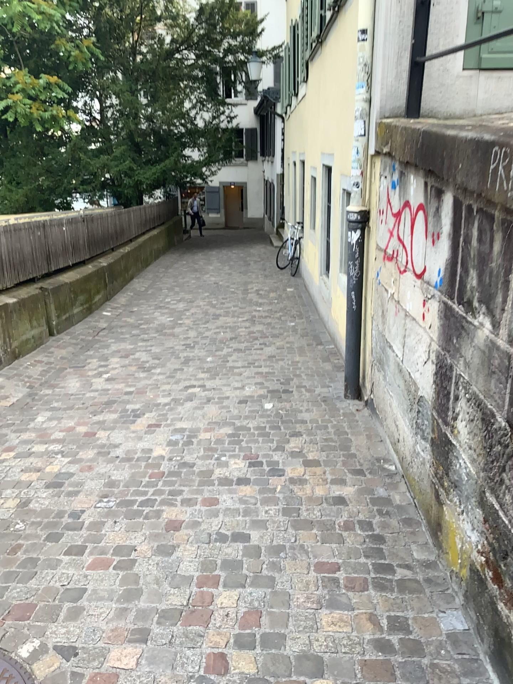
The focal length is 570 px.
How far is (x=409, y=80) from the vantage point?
340 centimetres

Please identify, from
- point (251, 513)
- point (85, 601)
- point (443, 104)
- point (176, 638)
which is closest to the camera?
point (176, 638)

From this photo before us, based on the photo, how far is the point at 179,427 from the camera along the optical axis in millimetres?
3836

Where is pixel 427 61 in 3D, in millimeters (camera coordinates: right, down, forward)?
(1022, -1622, 3381)

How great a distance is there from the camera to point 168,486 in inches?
120

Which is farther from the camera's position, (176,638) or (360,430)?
(360,430)

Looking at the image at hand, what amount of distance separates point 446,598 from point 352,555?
426 millimetres

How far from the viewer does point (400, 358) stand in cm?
314

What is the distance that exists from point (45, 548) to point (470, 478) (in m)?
1.83

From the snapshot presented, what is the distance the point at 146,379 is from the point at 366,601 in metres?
3.09

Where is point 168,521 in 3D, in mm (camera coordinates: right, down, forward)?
(-415, 890, 2715)

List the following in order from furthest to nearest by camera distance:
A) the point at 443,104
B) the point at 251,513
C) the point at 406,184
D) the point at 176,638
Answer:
the point at 443,104 > the point at 406,184 > the point at 251,513 > the point at 176,638

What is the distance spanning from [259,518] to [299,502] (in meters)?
0.25

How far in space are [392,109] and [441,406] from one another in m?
1.99

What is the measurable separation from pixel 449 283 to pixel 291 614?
1.38 meters

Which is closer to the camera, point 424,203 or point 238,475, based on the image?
point 424,203

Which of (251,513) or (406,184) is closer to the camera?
(251,513)

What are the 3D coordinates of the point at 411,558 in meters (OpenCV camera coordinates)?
(0.65, 0.93, 2.37)

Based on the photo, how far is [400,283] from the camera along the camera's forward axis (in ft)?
10.4

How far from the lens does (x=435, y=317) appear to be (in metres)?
2.43

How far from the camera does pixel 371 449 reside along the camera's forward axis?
3.39m

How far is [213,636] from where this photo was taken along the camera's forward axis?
6.48 ft

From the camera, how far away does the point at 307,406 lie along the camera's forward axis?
13.4 ft
